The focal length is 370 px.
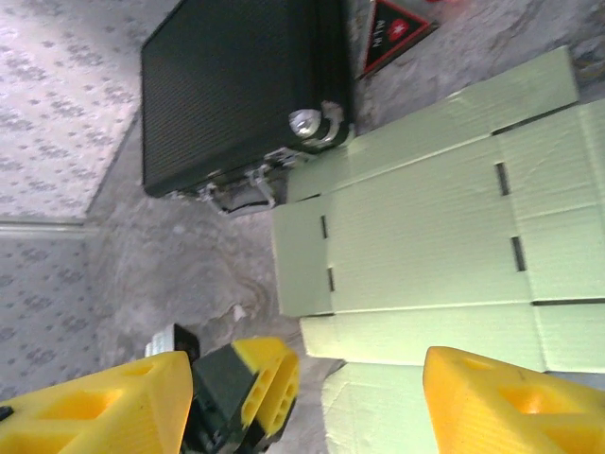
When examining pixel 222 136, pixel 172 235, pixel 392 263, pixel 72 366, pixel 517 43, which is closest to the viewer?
pixel 517 43

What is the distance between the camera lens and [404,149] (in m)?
0.273

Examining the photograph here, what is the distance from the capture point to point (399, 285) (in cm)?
27.2

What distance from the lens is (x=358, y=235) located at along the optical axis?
30.1 cm

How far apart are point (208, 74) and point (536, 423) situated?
369 millimetres

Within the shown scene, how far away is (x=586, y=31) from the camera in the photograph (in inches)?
7.74

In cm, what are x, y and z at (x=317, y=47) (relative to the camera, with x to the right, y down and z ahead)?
(1.0, -13.3, 27.2)

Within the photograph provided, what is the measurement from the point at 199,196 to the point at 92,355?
58.6 cm

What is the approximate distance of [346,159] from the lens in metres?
0.313

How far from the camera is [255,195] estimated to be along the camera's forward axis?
15.75 inches

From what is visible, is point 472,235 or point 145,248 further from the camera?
point 145,248

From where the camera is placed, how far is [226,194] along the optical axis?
1.434 ft

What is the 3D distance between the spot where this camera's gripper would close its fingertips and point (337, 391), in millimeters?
243

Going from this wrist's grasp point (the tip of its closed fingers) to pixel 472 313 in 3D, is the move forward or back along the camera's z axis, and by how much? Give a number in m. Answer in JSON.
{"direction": "forward", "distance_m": 0.141}

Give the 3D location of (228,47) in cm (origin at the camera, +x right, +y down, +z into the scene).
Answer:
(-6.8, -16.2, 33.0)

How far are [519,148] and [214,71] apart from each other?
26.8 centimetres

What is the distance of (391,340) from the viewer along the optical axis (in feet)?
0.902

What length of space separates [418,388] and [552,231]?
137 millimetres

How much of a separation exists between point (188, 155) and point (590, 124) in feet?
1.075

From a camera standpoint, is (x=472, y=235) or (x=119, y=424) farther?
(x=472, y=235)

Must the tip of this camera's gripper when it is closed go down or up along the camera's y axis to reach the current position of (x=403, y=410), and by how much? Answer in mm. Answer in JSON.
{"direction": "down", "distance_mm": 98}

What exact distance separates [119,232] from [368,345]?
58.9 cm

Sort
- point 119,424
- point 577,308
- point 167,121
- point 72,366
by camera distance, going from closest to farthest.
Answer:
point 119,424
point 577,308
point 167,121
point 72,366

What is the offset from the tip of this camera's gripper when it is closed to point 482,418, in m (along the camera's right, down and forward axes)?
(0.031, -0.001, -0.028)

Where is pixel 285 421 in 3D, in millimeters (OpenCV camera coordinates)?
(-15, 158, 299)

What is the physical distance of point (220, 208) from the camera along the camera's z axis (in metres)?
0.425
